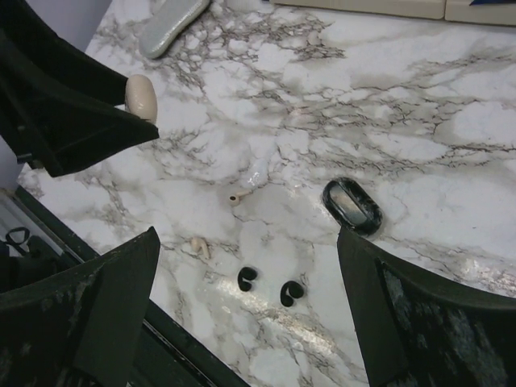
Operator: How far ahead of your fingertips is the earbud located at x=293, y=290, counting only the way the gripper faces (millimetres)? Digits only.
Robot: 52
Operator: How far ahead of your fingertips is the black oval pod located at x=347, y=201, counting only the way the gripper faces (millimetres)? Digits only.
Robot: 110
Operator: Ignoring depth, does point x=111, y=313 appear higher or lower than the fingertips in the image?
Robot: lower
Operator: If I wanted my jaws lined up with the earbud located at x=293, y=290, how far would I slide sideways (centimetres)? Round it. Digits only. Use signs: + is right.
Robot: 4
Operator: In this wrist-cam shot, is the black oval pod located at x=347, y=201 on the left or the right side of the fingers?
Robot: right
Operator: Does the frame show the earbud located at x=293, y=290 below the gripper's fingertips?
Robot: yes
